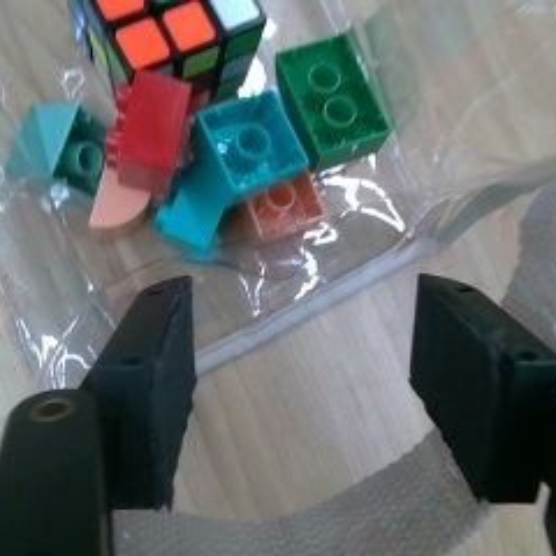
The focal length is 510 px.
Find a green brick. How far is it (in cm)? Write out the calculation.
Location: (334, 98)
Opposite edges: (310, 45), (354, 158)
Apparent span = sqrt((354 - 310)**2 + (158 - 45)**2) = 121 px
Actual span ~ 4.9 cm
Depth = focal length * actual span / apparent span = 510 * 4.9 / 121 = 20.7 cm
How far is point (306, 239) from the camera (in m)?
0.239
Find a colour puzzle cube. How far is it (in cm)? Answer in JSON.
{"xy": [172, 35], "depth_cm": 17.3}
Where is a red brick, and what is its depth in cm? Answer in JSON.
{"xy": [151, 123], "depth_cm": 16.3}
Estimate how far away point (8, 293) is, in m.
0.206
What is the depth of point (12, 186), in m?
0.210
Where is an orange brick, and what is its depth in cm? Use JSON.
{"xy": [283, 202], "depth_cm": 21.2}
